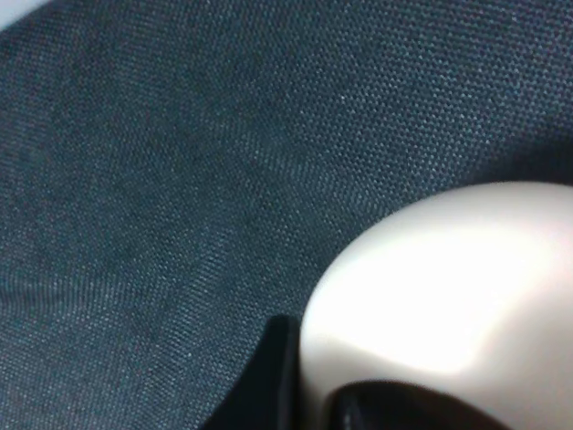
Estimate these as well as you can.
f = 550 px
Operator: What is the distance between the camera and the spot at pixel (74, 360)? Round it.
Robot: I'd say 0.21 metres.
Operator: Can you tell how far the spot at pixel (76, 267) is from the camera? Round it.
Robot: Maybe 0.20 metres.
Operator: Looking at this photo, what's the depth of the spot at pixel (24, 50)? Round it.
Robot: The camera is 0.19 metres from the spot at pixel (24, 50).
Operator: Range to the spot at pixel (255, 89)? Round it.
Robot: Looks like 0.18 metres.
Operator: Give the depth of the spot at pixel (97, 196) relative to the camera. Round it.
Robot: Depth: 0.19 metres.
